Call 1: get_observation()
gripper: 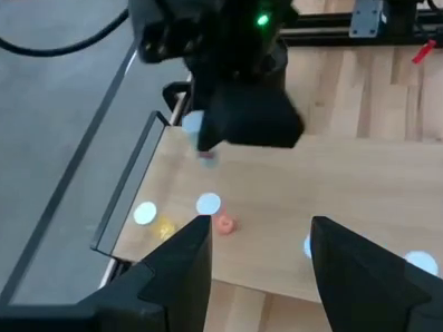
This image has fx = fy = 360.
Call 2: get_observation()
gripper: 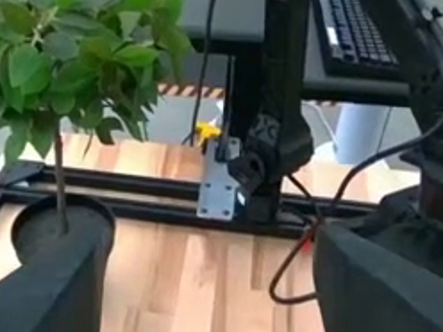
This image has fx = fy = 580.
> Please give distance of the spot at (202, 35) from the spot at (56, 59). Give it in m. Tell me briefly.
approx 0.577 m
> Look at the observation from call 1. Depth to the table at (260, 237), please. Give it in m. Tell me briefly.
The depth is 0.398 m.
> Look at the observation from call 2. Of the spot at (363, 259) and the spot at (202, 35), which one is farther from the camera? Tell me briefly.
The spot at (202, 35) is the more distant one.
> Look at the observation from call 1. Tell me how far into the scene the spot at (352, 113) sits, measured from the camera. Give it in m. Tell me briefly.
Looks like 0.617 m.
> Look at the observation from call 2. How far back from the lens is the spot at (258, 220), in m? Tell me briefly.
About 0.807 m.
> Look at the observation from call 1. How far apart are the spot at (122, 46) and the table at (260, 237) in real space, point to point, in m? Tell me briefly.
Roughly 2.324 m.
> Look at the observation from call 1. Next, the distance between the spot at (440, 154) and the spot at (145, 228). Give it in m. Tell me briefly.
Around 0.349 m.
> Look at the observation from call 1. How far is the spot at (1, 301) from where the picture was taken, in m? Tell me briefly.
1.679 m from the camera.
